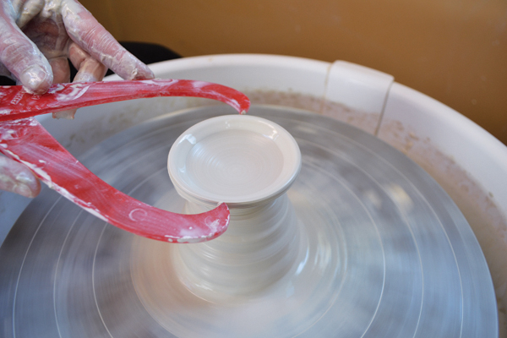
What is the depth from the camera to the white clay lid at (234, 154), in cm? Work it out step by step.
Opposite edges: (167, 160), (301, 160)
Actual size across the view: about 7.5 cm
Size in the image = 301 - 167 = 134 px
Focal length: about 590 px
Distance = focal length * actual size / size in the image = 590 * 7.5 / 134 = 33.0 cm
